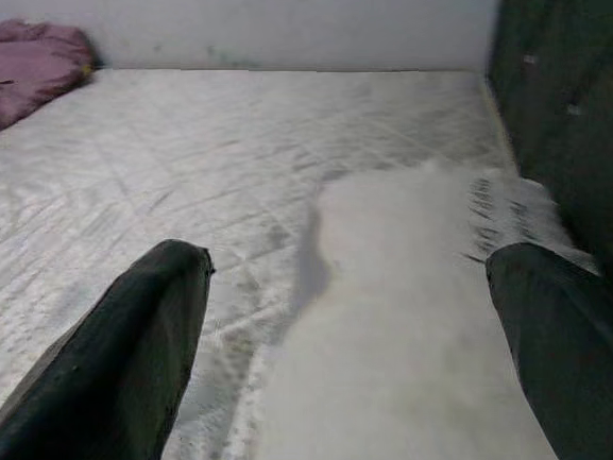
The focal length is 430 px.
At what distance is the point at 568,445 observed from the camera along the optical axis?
73 mm

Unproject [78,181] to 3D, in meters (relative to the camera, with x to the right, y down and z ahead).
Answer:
(-0.458, -0.098, 0.876)

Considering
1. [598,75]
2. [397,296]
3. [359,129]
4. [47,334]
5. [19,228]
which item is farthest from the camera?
[359,129]

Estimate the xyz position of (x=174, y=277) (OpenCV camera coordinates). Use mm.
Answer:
(-25, 9, 83)

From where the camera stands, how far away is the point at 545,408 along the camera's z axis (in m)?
0.081

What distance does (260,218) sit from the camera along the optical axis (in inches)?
28.90

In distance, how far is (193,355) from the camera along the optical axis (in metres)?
0.094

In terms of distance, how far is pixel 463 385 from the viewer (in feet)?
0.956

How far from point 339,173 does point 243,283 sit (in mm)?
322

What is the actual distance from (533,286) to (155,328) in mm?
71

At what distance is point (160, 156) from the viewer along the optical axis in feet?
3.066

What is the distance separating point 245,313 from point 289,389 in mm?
282

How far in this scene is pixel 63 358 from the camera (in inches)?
2.39

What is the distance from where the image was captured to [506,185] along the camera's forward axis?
0.500 metres

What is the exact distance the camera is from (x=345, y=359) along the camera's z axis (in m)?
0.314

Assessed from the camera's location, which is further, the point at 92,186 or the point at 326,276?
the point at 92,186

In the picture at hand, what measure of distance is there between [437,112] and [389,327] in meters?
0.797

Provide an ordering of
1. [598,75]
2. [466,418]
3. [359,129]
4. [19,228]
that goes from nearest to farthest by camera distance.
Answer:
[466,418]
[598,75]
[19,228]
[359,129]

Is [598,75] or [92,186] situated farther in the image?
[92,186]

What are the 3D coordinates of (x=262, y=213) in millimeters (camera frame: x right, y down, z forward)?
(-75, -28, 748)

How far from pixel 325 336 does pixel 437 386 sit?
86mm

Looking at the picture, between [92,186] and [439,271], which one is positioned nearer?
[439,271]

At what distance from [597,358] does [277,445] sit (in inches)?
9.77
